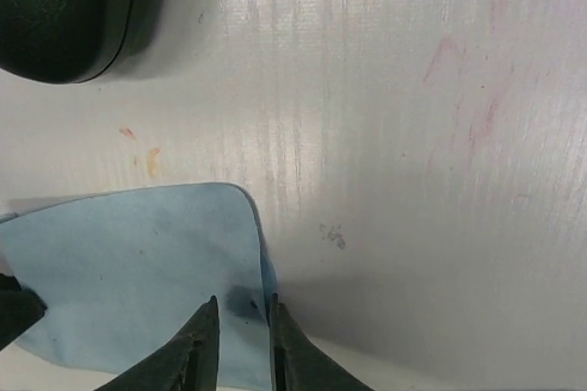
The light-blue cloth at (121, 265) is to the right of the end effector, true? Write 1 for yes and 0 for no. 0
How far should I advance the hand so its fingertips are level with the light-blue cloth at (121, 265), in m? 0.026 meters
